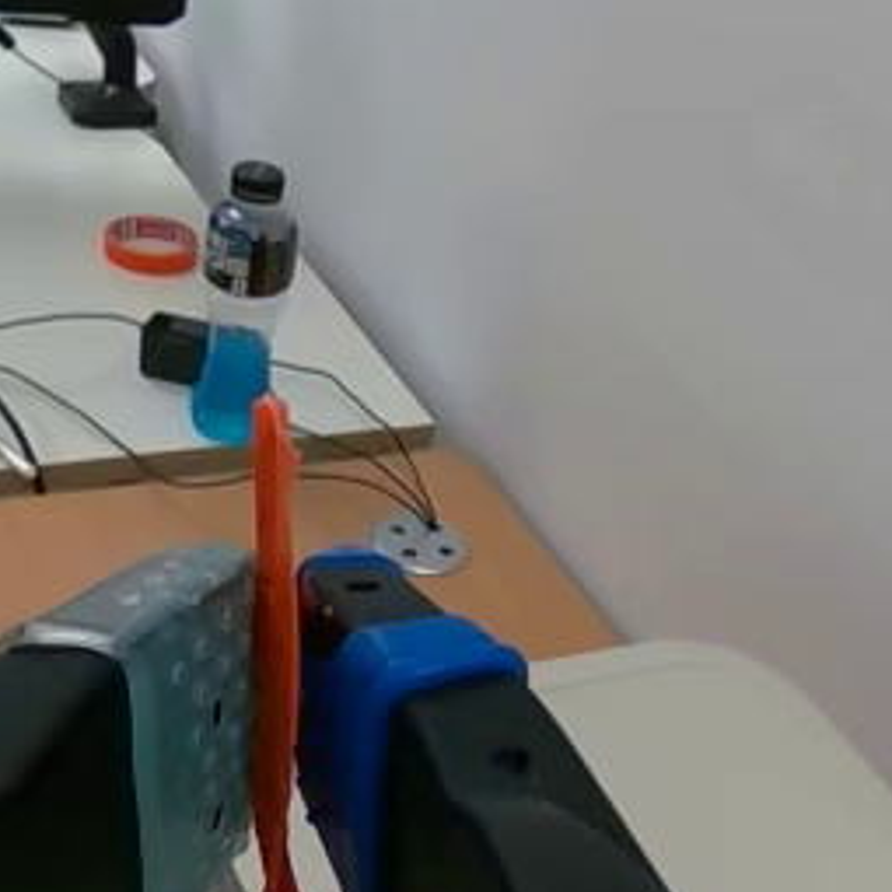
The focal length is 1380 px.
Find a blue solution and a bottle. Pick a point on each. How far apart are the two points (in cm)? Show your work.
Blue solution: pixel (243, 351), depth ≈ 109.1 cm
Bottle: pixel (253, 229), depth ≈ 100.7 cm
Offset in the image plane ≈ 7.9 cm
Depth offset = 109.1 - 100.7 = 8.4 cm
Distance = √(offset in the image plane² + depth offset²) = √(7.9² + 8.4²) = 11.5 cm
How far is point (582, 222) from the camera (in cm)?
98.3
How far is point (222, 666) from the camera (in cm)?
11.8
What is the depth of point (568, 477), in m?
1.05
